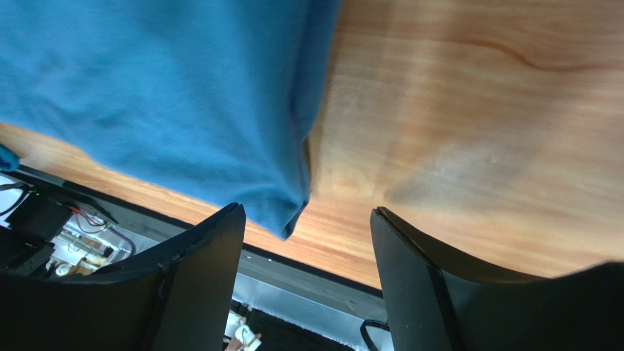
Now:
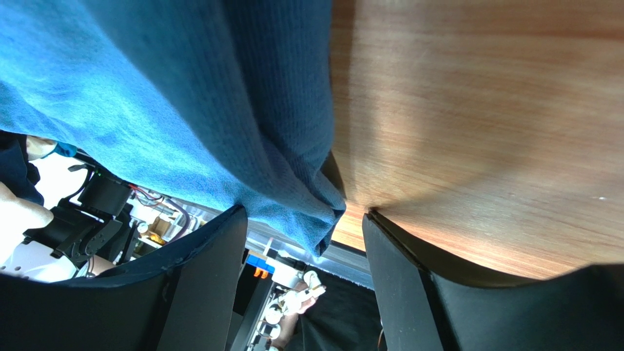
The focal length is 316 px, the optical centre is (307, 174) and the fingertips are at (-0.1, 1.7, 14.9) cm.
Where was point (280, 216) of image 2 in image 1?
[252, 201]
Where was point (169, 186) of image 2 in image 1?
[152, 174]
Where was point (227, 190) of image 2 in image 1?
[212, 176]
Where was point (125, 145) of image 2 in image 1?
[124, 128]
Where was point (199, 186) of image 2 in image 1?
[184, 173]
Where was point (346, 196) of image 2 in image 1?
[311, 186]
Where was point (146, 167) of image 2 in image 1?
[134, 153]
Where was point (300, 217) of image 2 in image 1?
[277, 199]
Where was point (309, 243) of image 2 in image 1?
[278, 225]
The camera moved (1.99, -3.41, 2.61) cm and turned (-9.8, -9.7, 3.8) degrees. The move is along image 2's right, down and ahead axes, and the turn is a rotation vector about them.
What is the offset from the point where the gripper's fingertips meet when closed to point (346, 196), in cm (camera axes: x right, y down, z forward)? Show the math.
Same point in image 1: (311, 186)
Lens distortion: small
Corrected for the turn = (311, 186) rotated by (9.8, 9.7, -3.8) degrees = (364, 129)
Parallax in y = 129 − 196 = -67 px
Pixels from centre = 129 − 174 = -45 px
Depth = (focal length × move down − pixels from centre × move ahead) / parallax = (316 × (-3.41) − (-45) × 2.61) / (-67) = (-1077.56 − (-117.45)) / (-67) = -960.11 / (-67) = 14.3 cm
Right of the camera = (x − centre x) × depth / focal length = (346 − 307) × 14.3 / 316 = 1.8 cm
Down from the camera = (y − centre y) × depth / focal length = (196 − 174) × 14.3 / 316 = 1.0 cm
From the fingertips = (right, down, depth) − fingertips = (1.8, 1.0, 14.3) − (-0.1, 1.7, 14.9) = (1.9, -0.7, -0.6) cm
Between the fingers? yes
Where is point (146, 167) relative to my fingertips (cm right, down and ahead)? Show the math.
Same point in image 1: (134, 153)
Lens distortion: small
Corrected for the turn = (134, 153) rotated by (9.8, 9.7, -3.8) degrees = (193, 110)
Parallax in y = 110 − 167 = -57 px
Pixels from centre = 110 − 174 = -64 px
Depth = (focal length × move down − pixels from centre × move ahead) / parallax = (316 × (-3.41) − (-64) × 2.61) / (-57) = (-1077.56 − (-167.04)) / (-57) = -910.52 / (-57) = 16.0 cm
Right of the camera ≈ -8.3 cm
Down from the camera ≈ -0.3 cm
From the fingertips = (right, down, depth) − fingertips = (-8.3, -0.3, 16.0) − (-0.1, 1.7, 14.9) = (-8.2, -2.0, 1.1) cm
Between the fingers? no
